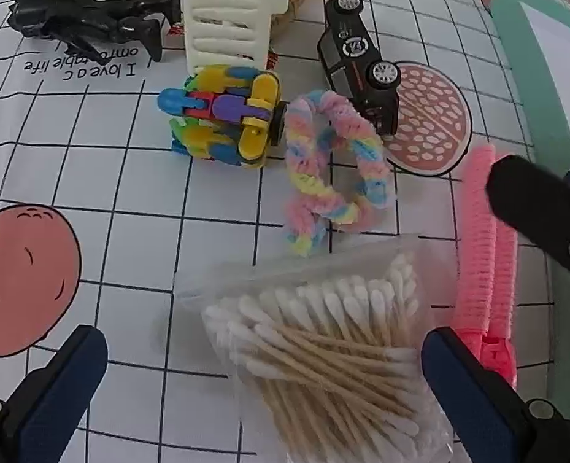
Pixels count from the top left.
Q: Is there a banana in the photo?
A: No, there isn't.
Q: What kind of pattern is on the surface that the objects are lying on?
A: Dark grid lines on white
Q: How much further away from here is the point at 29,181 than the cotton swab bag at 324,358 (mm)? Return JSON.
A: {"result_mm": 27}
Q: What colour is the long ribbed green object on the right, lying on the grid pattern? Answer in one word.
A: Pink
Q: Would you say the spot at 558,293 sits under 250 mm away from the camera? Return JSON.
A: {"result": true}
